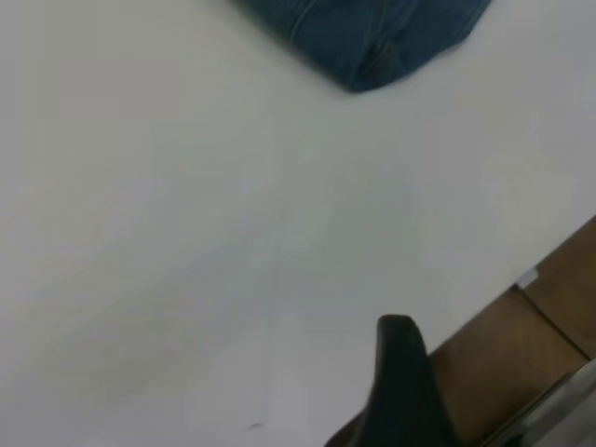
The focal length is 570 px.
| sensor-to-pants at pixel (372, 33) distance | 46 cm |
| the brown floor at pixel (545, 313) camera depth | 119 cm |
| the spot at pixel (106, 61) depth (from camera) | 48 cm |
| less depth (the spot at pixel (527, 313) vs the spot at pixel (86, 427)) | The spot at pixel (86, 427) |
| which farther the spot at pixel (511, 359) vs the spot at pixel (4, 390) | The spot at pixel (511, 359) |
